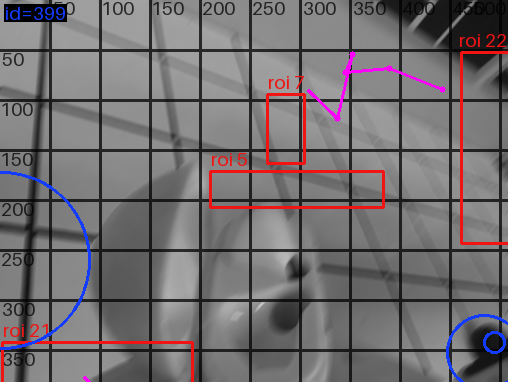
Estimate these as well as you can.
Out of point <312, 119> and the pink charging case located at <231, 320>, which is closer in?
the pink charging case located at <231, 320>
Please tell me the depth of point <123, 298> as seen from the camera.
6.3cm
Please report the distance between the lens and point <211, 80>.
43.0cm
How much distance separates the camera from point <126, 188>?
29.0cm
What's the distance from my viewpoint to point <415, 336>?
37.6cm
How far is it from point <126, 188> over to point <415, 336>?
26.7cm
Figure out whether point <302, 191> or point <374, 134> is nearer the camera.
point <302, 191>
